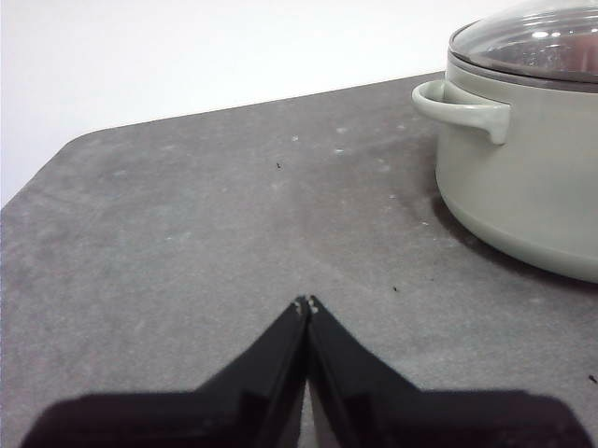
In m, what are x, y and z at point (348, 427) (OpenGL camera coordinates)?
(0.007, -0.034, -0.070)

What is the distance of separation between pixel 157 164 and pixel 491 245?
0.440m

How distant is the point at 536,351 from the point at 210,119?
61.6cm

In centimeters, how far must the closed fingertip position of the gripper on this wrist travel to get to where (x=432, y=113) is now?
18.3

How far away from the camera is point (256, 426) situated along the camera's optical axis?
64mm

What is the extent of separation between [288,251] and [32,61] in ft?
1.960

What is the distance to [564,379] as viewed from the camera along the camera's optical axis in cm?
23.4

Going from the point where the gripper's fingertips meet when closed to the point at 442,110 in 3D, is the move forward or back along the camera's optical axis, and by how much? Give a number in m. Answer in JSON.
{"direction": "forward", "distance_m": 0.128}

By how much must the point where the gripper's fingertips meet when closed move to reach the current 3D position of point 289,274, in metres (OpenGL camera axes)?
(-0.014, -0.014, -0.211)

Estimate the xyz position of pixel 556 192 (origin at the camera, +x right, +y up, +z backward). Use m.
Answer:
(0.146, 0.019, -0.248)

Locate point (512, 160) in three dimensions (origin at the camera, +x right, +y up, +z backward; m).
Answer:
(0.127, 0.040, -0.262)

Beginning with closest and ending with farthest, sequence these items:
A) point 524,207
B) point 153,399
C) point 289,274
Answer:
point 153,399
point 524,207
point 289,274

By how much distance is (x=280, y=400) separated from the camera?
0.275ft

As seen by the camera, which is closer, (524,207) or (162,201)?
(524,207)

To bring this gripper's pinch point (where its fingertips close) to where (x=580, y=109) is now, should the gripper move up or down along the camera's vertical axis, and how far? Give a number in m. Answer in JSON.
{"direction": "up", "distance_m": 0.087}

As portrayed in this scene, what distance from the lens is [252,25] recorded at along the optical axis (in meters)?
0.708

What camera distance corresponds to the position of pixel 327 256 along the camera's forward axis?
0.358 metres

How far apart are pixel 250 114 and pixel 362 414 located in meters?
0.695

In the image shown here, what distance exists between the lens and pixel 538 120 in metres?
0.239

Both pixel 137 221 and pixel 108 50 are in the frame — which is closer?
pixel 137 221

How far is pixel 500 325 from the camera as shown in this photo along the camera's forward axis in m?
0.271

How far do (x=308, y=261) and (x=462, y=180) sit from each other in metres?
0.136

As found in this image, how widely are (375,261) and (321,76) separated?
1.709 feet

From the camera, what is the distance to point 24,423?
25.9cm

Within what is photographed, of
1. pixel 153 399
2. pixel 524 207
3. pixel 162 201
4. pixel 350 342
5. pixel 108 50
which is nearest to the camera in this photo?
pixel 153 399

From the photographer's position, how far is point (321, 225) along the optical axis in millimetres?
399
